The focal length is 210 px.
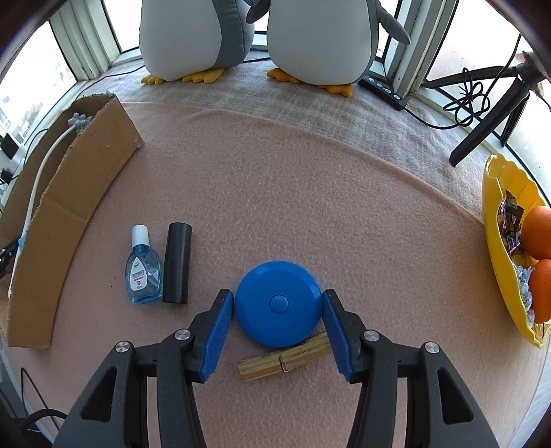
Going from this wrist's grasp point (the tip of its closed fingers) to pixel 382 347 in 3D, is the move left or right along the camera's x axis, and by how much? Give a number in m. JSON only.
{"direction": "right", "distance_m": 0.039}

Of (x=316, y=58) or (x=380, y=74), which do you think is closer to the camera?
(x=316, y=58)

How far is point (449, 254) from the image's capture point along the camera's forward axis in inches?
5.33

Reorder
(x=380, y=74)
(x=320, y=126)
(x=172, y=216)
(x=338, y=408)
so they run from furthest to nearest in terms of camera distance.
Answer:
(x=380, y=74) > (x=320, y=126) > (x=172, y=216) > (x=338, y=408)

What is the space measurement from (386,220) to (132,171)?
224mm

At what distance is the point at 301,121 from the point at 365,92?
116 millimetres

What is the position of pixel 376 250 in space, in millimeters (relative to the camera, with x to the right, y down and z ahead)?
(69, 8, 137)

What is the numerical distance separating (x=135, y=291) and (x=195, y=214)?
69mm

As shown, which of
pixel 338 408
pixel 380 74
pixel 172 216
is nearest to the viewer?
pixel 338 408

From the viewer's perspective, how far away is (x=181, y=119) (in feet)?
0.593

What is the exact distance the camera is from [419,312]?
122 mm

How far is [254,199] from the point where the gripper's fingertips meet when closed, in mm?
70

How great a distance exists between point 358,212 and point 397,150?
0.303 feet

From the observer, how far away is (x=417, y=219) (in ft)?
0.476

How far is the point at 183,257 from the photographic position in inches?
4.85

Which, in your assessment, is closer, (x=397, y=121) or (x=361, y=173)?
(x=361, y=173)

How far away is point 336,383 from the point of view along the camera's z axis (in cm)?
10.9

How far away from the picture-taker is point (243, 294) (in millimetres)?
115

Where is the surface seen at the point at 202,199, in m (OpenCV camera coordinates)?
(-0.055, -0.030, 0.149)

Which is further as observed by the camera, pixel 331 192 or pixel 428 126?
pixel 428 126

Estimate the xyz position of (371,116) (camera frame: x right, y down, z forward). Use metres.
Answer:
(0.104, -0.134, 0.187)

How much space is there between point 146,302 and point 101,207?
0.109 m

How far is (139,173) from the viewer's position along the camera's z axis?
0.521ft

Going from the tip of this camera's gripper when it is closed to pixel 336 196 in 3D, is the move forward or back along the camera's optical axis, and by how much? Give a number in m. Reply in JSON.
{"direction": "forward", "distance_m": 0.021}

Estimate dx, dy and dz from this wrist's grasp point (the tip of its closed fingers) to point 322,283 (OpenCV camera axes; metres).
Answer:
(0.028, -0.009, 0.001)

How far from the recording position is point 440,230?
0.142 metres

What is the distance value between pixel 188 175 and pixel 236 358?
0.458 feet
